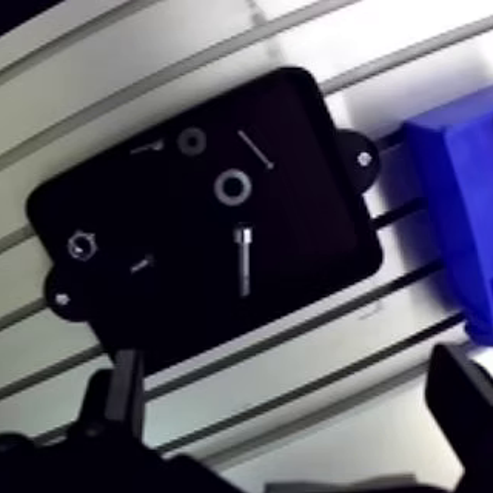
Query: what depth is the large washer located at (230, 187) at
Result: approximately 37.6cm
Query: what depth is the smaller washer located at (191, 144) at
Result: approximately 36.4cm
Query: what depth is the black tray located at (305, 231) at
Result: approximately 38.9cm
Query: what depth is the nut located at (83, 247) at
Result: approximately 38.4cm
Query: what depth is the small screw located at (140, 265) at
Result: approximately 38.9cm
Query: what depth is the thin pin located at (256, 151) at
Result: approximately 36.5cm
